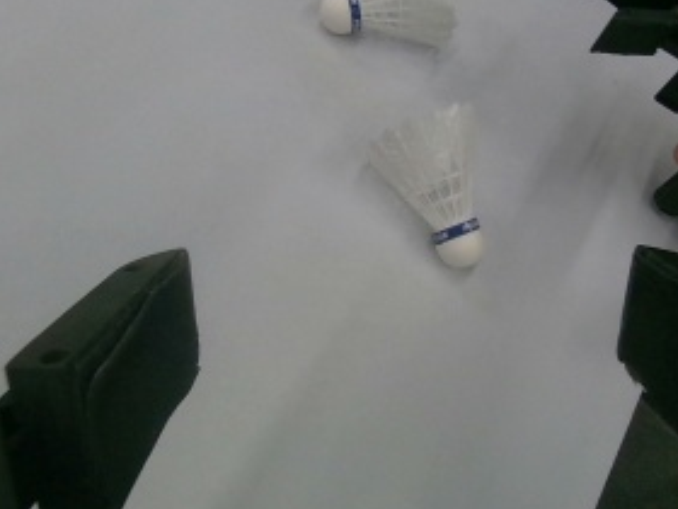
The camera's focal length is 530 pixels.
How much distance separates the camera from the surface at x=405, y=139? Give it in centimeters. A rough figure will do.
26 cm.
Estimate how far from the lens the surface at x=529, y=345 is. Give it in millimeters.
281 mm.
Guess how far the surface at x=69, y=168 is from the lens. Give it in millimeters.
253 mm.
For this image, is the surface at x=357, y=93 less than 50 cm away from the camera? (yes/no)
Yes.
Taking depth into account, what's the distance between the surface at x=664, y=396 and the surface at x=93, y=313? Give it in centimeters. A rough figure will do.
9 cm.
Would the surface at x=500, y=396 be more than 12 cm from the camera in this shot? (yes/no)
Yes.
